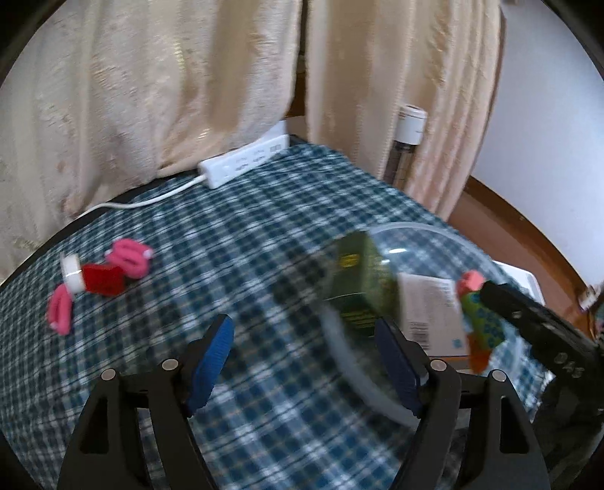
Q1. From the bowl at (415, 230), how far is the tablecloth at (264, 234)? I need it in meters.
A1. 0.185 meters.

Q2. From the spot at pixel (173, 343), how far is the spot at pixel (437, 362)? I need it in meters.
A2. 0.207 meters.

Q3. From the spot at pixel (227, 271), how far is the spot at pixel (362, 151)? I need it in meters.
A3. 0.446 meters.

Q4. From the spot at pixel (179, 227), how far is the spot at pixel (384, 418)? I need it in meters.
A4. 0.322 meters.

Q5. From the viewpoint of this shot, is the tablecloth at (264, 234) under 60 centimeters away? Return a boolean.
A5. True

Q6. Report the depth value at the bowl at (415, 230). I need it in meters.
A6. 0.261 meters.

